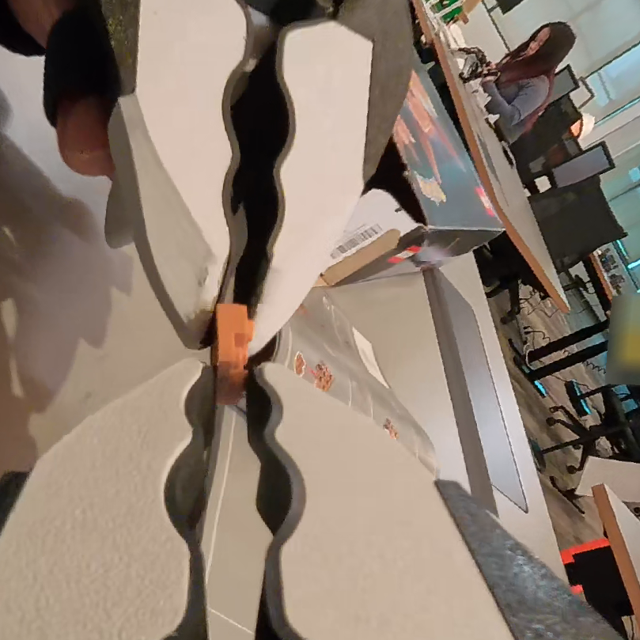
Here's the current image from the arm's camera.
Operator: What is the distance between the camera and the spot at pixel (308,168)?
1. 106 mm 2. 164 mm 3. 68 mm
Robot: 2
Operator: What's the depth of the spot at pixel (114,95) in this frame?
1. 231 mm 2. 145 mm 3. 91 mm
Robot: 2
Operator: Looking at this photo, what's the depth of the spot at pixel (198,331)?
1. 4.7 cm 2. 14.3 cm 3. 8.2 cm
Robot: 2
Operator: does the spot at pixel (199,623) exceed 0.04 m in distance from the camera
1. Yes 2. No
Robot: 1
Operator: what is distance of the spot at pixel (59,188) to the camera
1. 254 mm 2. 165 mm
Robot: 1
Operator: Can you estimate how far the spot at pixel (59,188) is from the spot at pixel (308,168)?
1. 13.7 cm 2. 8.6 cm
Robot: 1
